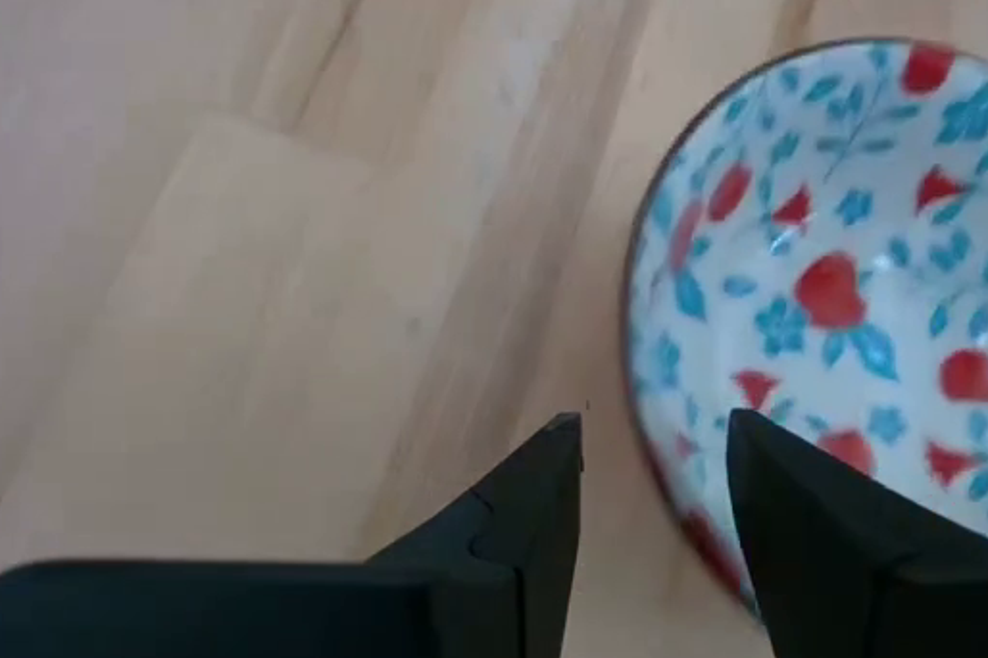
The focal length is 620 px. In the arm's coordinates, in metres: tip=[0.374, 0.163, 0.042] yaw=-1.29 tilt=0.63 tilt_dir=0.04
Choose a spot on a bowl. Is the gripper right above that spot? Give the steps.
Bowl: pixel (904, 283)
Going straight down, the gripper lands at: (606, 448)
Error right in the picture ~ 0.068 m
Error up in the picture ~ 0.038 m
Picture right, in the arm's axes = (cos(yaw), sin(yaw)) = (cos(-1.29), sin(-1.29)) = (0.277, -0.961)
Picture up, in the arm's axes = (-sin(yaw), cos(yaw)) = (0.961, 0.277)
Move = error right * picture right + error up * picture up = 0.068 * (0.277, -0.961) + 0.038 * (0.961, 0.277) = (0.055, -0.055) m
Goal = tip + move = (0.374, 0.163) + (0.055, -0.055) = (0.429, 0.108) m
Length of the move = sqrt(0.055**2 + (-0.055)**2) = 0.078 m
Lined up (within 0.02 m)? 0.078 >= 0.02, so no
